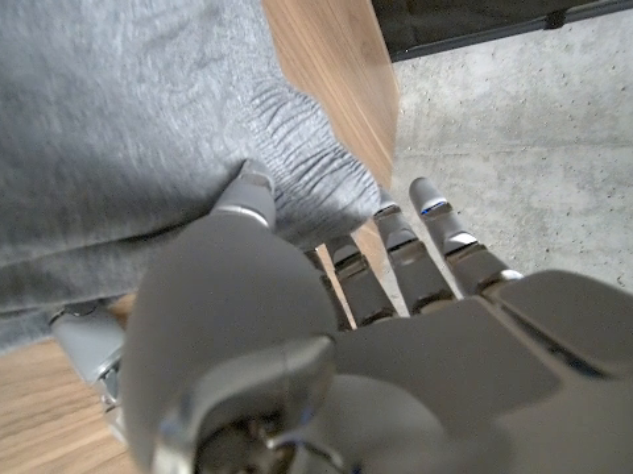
From the lens, the spot at (559, 265) is about 56 centimetres away.
The distance between the camera and the spot at (344, 57) comes out to 42 centimetres.
The spot at (398, 77) has a depth from the camera of 72 centimetres.
Along the camera's viewing axis, the spot at (459, 88) is 66 centimetres out.
The distance between the camera and the spot at (478, 204) comes out to 63 centimetres.
The real-world distance between the spot at (459, 88) and the spot at (478, 204) is approximately 23 centimetres.
Measured in 3D, the distance from the spot at (344, 57) to the spot at (19, 332) is 44 centimetres.
